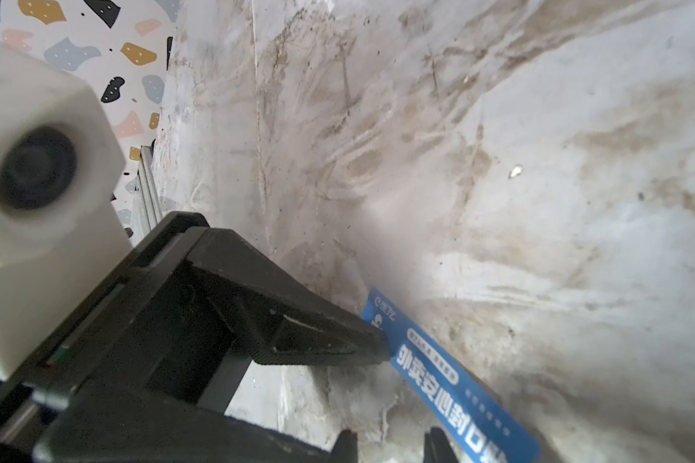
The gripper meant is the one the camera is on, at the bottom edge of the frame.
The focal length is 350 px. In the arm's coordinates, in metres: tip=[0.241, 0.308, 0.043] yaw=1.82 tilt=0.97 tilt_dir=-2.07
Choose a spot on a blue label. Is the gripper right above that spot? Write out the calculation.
Blue label: pixel (494, 440)
Where the gripper would land: (451, 425)
Offset right in the image ~ 0.016 m
Offset up in the image ~ 0.000 m
Image right, in the arm's axes = (cos(yaw), sin(yaw)) = (cos(1.82), sin(1.82)) = (-0.247, 0.969)
Image up, in the arm's axes = (-sin(yaw), cos(yaw)) = (-0.969, -0.247)
Move = offset right * image right + offset up * image up = 0.016 * (-0.247, 0.969) + 0.000 * (-0.969, -0.247) = (-0.004, 0.016) m
New position = tip + move = (0.241, 0.308) + (-0.004, 0.016) = (0.237, 0.324) m
Length of the move = sqrt((-0.004)**2 + 0.016**2) = 0.016 m
Lined up (within 0.02 m)? 0.016 < 0.02, so yes
